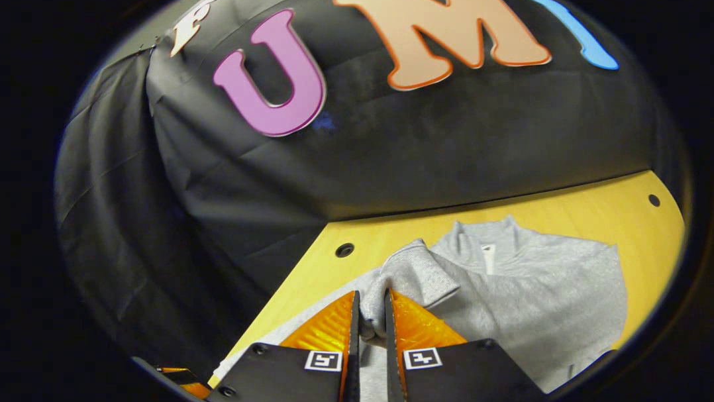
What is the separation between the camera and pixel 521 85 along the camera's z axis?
264 millimetres

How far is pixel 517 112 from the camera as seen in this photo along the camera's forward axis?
0.986 feet

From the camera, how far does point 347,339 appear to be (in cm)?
7.8

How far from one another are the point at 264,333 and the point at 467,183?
60.6cm

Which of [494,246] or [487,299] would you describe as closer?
[487,299]

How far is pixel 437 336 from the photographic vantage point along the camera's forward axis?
0.07 metres

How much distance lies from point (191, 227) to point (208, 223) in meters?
0.09

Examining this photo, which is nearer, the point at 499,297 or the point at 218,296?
the point at 499,297

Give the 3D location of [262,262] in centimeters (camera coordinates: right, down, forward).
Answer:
(-37.2, 27.0, 74.4)

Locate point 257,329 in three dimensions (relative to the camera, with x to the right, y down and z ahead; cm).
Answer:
(-24.1, 33.9, 37.5)

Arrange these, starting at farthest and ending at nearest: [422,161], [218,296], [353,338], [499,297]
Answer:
[218,296] → [422,161] → [499,297] → [353,338]

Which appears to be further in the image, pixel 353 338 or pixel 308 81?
pixel 308 81

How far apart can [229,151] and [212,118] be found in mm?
129

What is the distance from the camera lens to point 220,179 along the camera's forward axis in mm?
577

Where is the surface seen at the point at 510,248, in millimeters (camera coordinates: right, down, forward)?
(281, 100, 307)

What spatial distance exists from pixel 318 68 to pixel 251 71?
17.9cm

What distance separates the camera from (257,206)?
24.62 inches

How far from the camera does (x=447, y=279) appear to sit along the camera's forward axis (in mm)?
140

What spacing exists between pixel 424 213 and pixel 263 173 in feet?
1.51

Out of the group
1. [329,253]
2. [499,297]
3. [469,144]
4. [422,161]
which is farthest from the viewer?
[329,253]

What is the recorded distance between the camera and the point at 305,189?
1.873ft

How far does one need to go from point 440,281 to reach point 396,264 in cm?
3.8

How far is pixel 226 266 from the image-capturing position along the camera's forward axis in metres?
0.72
